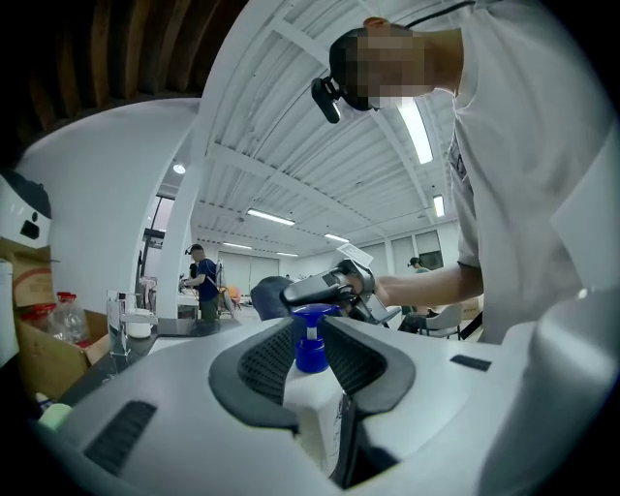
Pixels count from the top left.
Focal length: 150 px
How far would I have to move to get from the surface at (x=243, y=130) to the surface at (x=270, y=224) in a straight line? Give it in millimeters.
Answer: 2696
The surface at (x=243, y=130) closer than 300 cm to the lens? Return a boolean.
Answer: true
